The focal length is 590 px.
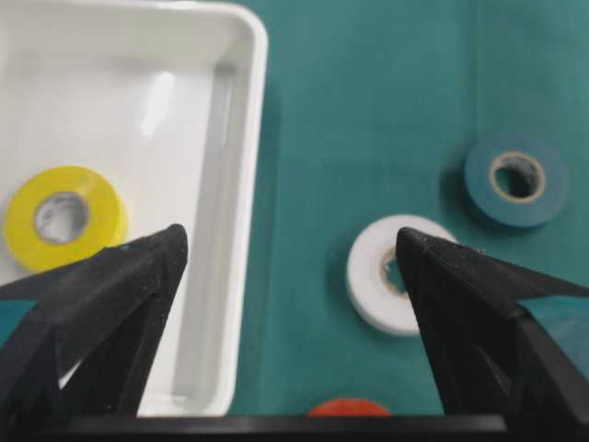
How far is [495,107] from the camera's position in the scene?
17.06 inches

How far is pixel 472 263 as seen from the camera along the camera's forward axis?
125 mm

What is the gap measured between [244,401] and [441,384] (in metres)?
0.24

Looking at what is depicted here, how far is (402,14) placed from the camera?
462 mm

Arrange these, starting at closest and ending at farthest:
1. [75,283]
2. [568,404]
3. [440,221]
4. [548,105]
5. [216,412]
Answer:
[568,404], [75,283], [216,412], [440,221], [548,105]

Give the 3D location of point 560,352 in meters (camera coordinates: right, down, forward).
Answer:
(0.042, 0.021, 0.089)

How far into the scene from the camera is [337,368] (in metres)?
0.36

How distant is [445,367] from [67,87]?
0.38 metres

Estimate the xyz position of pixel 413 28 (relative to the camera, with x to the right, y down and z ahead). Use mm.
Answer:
(101, -148, 458)

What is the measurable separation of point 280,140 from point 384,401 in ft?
0.63

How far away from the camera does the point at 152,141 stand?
0.42 meters

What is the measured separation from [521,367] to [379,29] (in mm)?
401

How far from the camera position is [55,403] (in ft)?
0.29

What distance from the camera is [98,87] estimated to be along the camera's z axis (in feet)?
1.42

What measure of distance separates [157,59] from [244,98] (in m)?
0.09

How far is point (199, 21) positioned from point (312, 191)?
14.5 cm

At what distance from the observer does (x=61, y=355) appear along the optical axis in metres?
0.09

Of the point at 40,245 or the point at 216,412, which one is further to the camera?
the point at 40,245

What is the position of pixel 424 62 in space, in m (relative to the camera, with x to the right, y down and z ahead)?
(0.107, -0.118, 0.447)

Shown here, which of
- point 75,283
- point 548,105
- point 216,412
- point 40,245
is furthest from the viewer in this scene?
point 548,105

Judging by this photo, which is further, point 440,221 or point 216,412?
point 440,221

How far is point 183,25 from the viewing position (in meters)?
0.42

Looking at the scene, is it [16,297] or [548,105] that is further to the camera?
[548,105]
